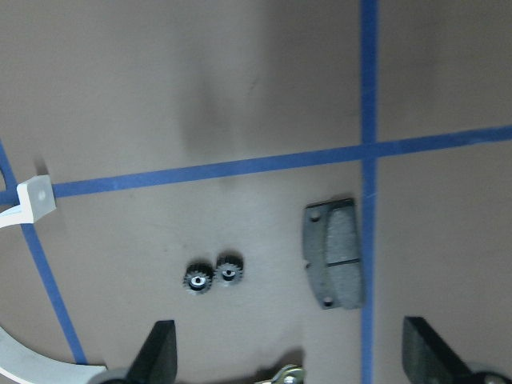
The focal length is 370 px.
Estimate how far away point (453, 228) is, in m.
0.267
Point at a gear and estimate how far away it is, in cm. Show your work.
Location: (200, 274)
Edges: (198, 263), (198, 294)
Span in pixels = 294 − 263 = 31 px
True span ≈ 2.4 cm
Depth = focal length × true span ÷ span in pixels = 370 × 2.4 ÷ 31 = 28.6 cm
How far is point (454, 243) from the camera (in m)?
0.272
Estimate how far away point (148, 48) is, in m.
0.220
